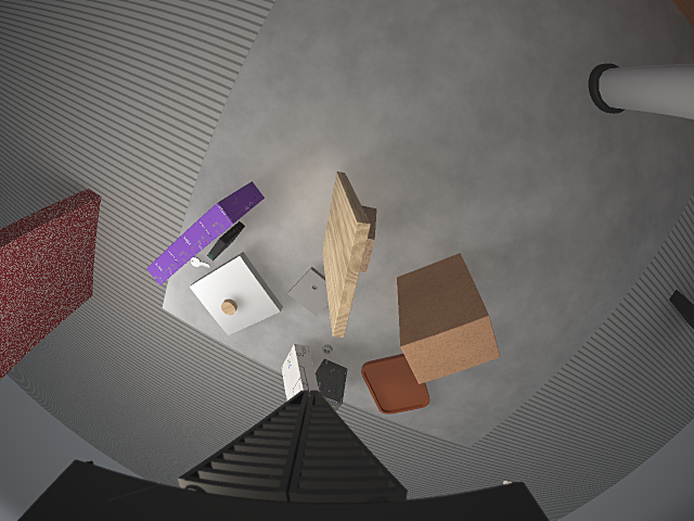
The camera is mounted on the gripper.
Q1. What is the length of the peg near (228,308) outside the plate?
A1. 1.2 centimetres

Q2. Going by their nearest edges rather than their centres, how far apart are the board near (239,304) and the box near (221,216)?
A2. 4.8 centimetres

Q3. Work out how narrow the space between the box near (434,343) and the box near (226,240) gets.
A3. 29.3 centimetres

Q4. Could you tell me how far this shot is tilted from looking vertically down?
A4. 26 degrees

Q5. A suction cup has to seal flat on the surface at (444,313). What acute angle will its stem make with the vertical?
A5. 90 degrees

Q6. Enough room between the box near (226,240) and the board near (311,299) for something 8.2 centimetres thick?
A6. yes

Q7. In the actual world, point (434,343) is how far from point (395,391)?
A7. 36.3 centimetres

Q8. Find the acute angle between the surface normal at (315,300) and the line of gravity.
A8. 0 degrees

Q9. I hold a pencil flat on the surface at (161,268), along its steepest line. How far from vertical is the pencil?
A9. 90 degrees

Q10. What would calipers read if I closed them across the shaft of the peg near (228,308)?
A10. 3.1 centimetres

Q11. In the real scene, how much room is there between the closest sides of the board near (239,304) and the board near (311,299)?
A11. 3.1 centimetres

